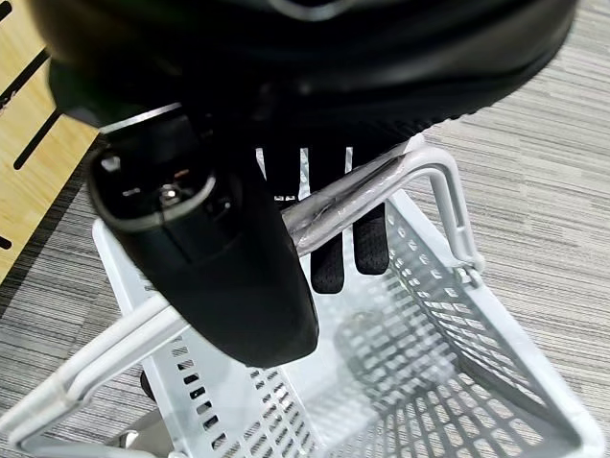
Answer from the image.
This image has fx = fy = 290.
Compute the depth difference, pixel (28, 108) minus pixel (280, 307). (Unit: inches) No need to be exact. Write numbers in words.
Eighteen inches.
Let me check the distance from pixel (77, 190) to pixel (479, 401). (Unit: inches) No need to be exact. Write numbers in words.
Thirty-five inches.
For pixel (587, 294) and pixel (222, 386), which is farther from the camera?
Pixel (587, 294).
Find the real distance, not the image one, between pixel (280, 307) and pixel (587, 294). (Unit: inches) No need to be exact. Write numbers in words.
Thirty-five inches.
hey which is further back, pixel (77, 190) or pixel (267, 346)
Pixel (77, 190).
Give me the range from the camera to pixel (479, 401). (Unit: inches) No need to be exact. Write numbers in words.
Ten inches.
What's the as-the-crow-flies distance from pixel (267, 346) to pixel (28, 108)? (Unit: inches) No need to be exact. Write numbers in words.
Twenty-eight inches.
